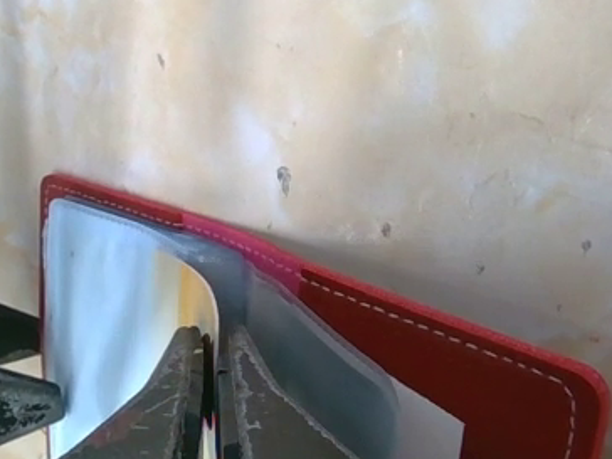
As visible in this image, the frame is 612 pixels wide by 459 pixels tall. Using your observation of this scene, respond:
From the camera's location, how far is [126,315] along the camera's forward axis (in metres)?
0.18

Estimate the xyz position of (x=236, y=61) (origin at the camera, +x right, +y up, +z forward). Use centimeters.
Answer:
(-1.5, 3.6, 15.4)

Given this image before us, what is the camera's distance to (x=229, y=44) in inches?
6.08

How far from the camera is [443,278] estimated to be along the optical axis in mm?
133

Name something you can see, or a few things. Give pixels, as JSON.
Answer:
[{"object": "clear sleeve", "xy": [195, 286]}]

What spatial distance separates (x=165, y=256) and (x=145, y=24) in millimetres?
55

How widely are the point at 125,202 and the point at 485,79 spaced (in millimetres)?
99

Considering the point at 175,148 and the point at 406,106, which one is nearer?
the point at 406,106

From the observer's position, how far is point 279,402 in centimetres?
10.1

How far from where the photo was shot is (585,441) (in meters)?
0.12

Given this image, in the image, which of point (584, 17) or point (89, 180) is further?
point (89, 180)

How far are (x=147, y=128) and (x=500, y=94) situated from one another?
8.9 cm

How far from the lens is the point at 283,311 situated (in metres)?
0.15

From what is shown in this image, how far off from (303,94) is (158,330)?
2.65 inches

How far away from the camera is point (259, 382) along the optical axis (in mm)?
109

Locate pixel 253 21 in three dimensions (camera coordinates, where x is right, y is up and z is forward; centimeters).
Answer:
(-1.1, 4.3, 14.9)

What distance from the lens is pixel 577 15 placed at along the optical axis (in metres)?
0.11

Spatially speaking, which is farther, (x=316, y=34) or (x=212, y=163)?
(x=212, y=163)
